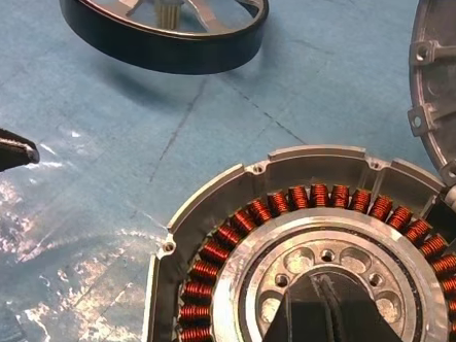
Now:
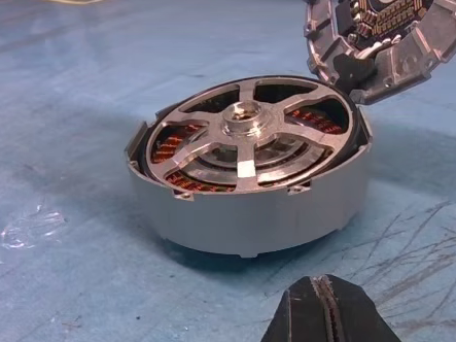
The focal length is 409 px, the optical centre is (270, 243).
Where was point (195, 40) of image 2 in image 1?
out of view
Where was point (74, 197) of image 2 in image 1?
[43, 289]
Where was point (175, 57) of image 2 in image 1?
out of view
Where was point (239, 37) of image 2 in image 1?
out of view
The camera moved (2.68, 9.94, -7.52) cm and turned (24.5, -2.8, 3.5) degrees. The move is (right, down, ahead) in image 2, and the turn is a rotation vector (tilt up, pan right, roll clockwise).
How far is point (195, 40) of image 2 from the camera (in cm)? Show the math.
Match in image 1: out of view, so can't triangulate
Depth ≈ 41.6 cm
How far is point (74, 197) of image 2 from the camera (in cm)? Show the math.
Match in image 1: (43, 289)
Lens distortion: small
With the camera's turn undone = (43, 289) rotated by (-24.5, 2.8, -3.5) degrees = (44, 500)
Shift in y = 500 - 197 = 303 px
Pixels from centre = 500 - 243 = 257 px
Depth = (focal length · move down - pixels from centre · move ahead) / shift = (409 · 9.94 - 257 · (-7.52)) / 303 = (4065.46 - (-1932.64)) / 303 = 5998.1 / 303 = 19.8 cm
